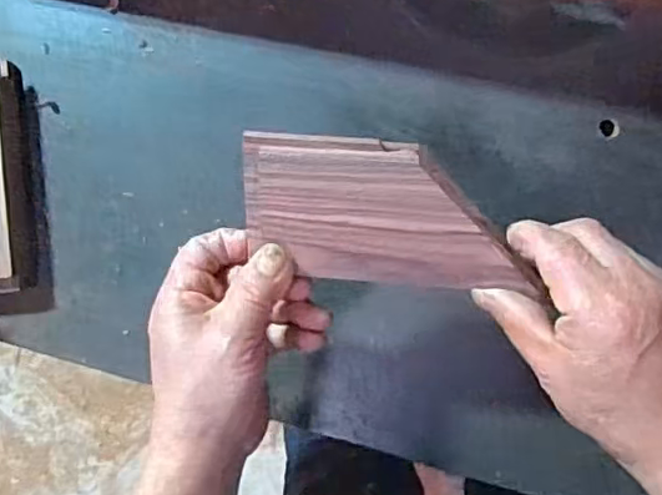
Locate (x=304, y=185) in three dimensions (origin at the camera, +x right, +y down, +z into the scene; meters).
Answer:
(-0.013, -0.032, 0.361)

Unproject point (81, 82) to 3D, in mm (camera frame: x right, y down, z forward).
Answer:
(-178, -117, 508)

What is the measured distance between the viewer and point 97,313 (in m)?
0.50

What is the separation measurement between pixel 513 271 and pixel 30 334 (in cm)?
34.4

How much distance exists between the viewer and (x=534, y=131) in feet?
1.50

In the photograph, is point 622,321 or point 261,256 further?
point 261,256

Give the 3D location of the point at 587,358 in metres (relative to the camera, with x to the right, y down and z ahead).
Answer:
(0.119, 0.051, 0.330)

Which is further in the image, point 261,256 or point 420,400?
point 420,400

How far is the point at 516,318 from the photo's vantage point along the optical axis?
0.36 meters

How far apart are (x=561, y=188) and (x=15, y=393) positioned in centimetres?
127.0

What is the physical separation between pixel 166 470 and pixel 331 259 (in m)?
0.13

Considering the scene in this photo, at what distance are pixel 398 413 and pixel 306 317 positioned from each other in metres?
0.12

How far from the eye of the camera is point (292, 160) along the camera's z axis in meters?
0.36

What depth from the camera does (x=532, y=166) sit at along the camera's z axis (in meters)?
0.46

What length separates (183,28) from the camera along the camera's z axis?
501mm

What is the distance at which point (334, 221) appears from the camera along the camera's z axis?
0.37m

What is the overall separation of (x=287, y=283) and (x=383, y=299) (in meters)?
0.11

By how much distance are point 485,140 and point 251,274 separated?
0.609 ft

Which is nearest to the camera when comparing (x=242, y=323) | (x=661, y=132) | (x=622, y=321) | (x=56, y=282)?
(x=622, y=321)

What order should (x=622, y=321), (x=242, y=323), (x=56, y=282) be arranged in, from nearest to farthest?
(x=622, y=321) → (x=242, y=323) → (x=56, y=282)

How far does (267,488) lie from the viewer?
133.9cm

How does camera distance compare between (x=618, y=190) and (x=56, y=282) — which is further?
(x=56, y=282)

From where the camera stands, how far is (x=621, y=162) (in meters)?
0.45
